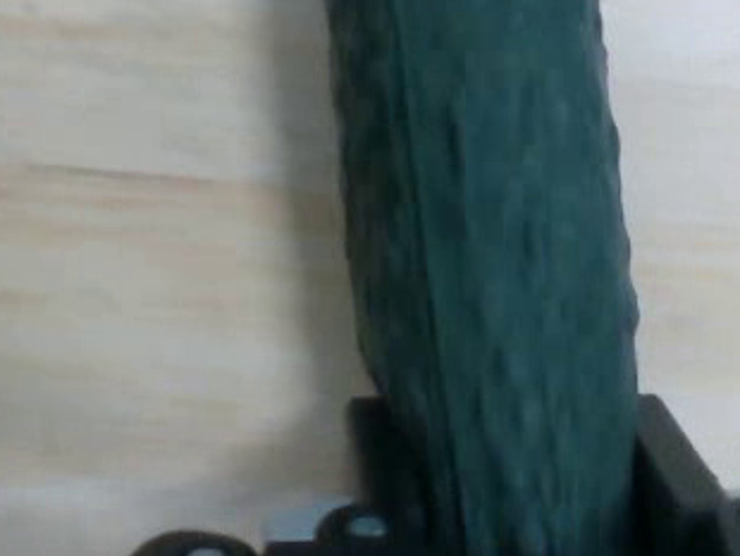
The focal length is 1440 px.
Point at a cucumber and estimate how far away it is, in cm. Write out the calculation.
Position in the image: (476, 173)
Edges: (347, 236), (622, 205)
Apparent span = √((622 - 347)² + (236 - 205)²) = 277 px
Real span ≈ 3.5 cm
Distance = focal length × real span / apparent span = 1440 × 3.5 / 277 = 18.2 cm
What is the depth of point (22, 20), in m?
0.23
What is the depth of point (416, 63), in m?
0.18
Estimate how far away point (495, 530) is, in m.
0.17
